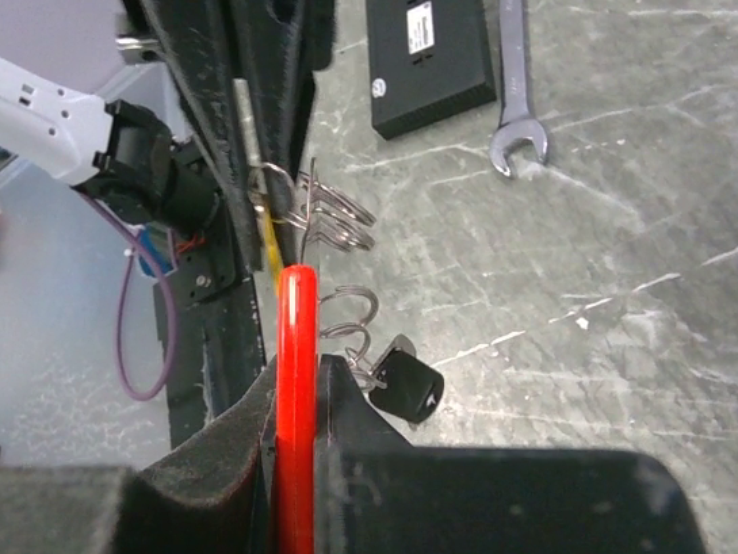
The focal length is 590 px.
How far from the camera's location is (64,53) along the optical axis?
0.73m

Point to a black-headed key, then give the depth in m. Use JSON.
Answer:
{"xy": [408, 384], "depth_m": 0.430}

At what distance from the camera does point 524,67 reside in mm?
463

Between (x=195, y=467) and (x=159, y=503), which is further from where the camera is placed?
(x=195, y=467)

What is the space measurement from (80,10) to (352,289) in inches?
20.18

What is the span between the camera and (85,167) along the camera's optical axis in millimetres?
458

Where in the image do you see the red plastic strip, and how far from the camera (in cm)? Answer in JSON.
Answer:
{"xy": [297, 309], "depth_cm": 10.1}

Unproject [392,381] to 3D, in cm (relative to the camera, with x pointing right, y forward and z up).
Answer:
(1.6, 43.7, -7.8)

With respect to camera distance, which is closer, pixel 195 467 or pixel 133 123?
pixel 195 467

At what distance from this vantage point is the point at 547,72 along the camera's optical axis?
0.46 metres

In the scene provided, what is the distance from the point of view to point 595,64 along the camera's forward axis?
440mm

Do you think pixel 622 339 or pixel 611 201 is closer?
pixel 622 339

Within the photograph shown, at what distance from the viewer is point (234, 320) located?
0.54 m

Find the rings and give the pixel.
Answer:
(325, 214)

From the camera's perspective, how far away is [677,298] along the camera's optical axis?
1.202 feet

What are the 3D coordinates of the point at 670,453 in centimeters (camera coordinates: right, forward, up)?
(17.3, 34.3, -10.1)

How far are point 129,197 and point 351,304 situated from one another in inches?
8.26

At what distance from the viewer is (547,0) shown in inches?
18.72

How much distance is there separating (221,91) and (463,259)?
0.30 meters

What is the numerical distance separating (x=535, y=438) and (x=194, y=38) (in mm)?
319
